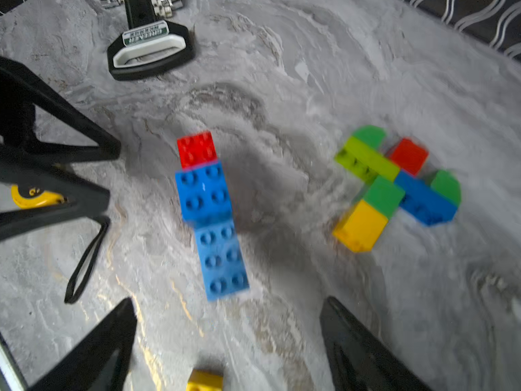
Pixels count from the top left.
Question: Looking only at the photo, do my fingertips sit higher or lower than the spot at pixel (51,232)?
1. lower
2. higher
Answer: 1

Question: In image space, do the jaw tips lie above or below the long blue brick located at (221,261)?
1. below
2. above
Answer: 1

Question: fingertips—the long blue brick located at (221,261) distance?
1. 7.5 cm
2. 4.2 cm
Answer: 1

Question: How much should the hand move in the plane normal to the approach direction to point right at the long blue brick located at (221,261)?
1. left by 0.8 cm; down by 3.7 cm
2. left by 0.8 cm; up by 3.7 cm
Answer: 1

